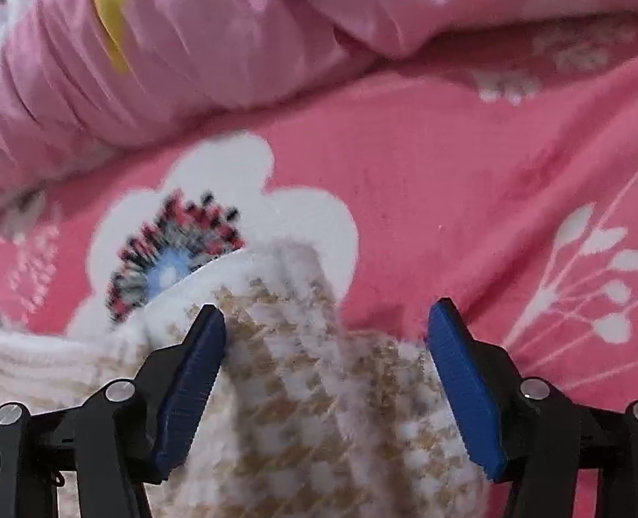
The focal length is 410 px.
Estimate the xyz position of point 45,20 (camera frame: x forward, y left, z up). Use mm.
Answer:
(247, 238, 195)

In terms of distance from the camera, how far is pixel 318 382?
4.96 inches

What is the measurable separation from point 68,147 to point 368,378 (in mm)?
378

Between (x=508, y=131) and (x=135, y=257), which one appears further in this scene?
(x=135, y=257)

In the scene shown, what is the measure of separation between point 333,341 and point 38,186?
0.508 meters

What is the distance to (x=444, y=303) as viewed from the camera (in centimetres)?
11.5

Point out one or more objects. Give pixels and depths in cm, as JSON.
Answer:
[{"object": "garment", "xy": [315, 435], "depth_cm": 11.7}]

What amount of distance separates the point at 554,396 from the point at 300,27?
9.74 inches

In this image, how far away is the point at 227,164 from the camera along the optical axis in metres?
0.287

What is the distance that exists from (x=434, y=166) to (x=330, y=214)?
63mm

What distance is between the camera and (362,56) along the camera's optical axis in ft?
0.809

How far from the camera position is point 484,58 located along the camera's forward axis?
0.215m

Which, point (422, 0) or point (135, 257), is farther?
point (135, 257)

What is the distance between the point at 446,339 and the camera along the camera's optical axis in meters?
0.106

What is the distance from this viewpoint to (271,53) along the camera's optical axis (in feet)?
0.800

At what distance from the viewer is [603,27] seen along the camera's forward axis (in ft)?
0.588

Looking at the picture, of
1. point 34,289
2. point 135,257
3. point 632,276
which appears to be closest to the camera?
point 632,276

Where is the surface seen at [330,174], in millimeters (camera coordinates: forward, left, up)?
(237, -7, 50)
